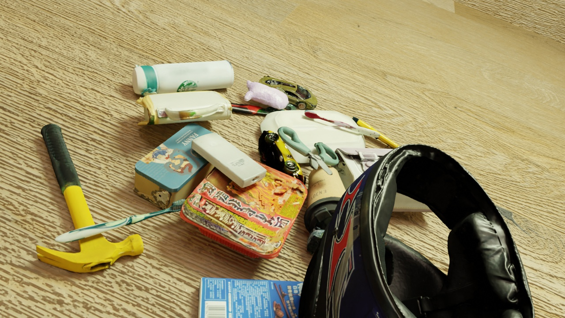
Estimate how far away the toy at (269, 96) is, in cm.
94.5
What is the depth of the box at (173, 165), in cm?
71.7
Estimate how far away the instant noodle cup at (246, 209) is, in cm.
66.4
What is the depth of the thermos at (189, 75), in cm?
91.1
